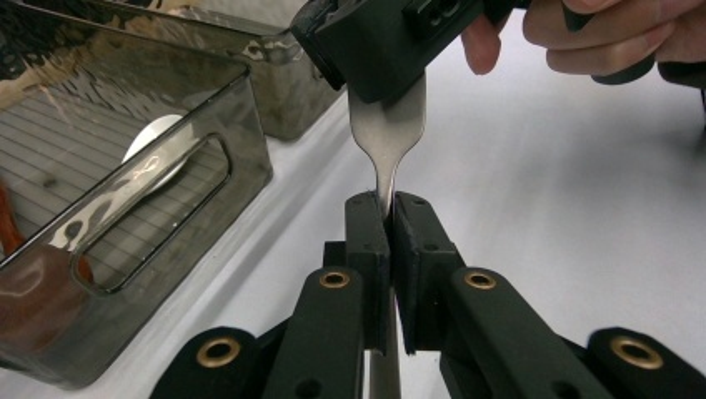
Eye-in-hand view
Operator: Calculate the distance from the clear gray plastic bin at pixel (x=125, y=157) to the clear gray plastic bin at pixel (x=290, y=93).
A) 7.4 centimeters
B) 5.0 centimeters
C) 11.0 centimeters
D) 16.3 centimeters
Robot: C
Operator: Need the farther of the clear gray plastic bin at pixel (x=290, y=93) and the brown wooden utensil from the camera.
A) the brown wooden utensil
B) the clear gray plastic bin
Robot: B
